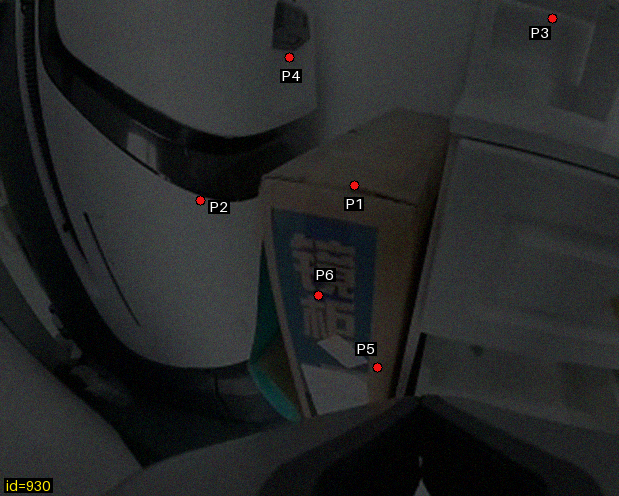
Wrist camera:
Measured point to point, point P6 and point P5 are one hundred thirty-nine millimetres apart.
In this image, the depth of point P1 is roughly two hundred fifty-four millimetres.
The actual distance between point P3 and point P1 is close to seven hundred twenty-four millimetres.
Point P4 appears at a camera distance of five hundred thirty-two millimetres.
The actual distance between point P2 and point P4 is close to three hundred twenty-eight millimetres.
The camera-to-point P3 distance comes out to four hundred twenty-three millimetres.
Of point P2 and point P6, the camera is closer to point P6.
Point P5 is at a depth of three hundred sixty-six millimetres.
